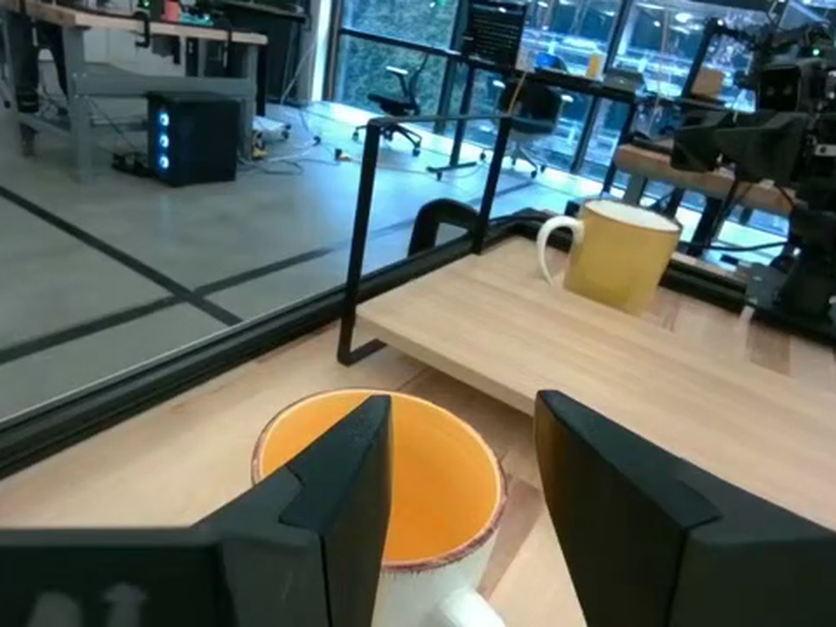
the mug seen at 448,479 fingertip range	11cm.
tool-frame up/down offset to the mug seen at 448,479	Down 7cm.
